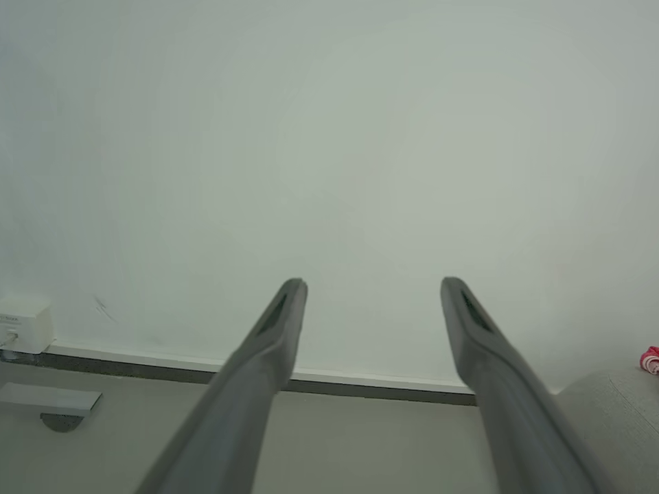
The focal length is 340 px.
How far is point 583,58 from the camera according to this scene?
1.724ft

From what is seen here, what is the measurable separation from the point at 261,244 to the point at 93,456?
47.5cm

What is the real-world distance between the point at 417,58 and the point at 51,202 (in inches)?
26.41

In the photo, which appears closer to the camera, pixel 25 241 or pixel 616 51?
pixel 616 51

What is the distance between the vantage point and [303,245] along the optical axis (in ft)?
2.15

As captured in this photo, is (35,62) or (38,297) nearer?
(35,62)

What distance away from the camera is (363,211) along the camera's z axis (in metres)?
0.63

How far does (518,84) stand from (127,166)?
677 mm

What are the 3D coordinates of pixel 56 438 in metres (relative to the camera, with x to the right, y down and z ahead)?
(-0.492, 0.345, 0.614)

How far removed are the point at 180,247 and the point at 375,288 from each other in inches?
15.16

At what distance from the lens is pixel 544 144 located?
58.1cm

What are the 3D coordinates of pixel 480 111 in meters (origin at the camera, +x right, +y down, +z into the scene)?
(0.260, -0.235, 0.562)

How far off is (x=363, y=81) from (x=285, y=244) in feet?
1.04

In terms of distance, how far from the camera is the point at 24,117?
0.57 metres

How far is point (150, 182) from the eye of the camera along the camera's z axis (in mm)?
611

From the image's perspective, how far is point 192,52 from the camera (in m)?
0.54

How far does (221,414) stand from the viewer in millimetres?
65

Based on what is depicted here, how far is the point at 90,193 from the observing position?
61.7 cm

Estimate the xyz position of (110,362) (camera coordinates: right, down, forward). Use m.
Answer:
(-0.466, 0.247, 0.741)

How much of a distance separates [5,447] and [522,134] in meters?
1.06
